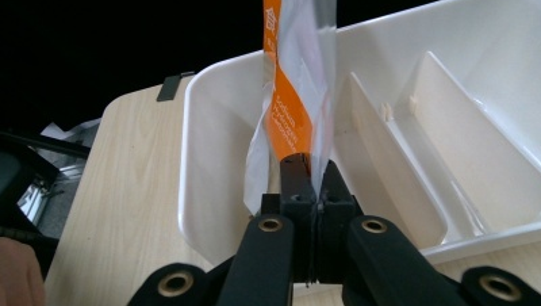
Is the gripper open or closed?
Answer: Closed, gripping a packet.
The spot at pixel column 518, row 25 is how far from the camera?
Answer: around 19.7cm
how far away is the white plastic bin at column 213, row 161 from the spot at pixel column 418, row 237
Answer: around 13.7cm
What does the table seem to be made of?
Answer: It looks like light-coloured wood or a wood-effect board.
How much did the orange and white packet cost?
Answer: The photo doesn't show a price for the packet, so I can't tell.
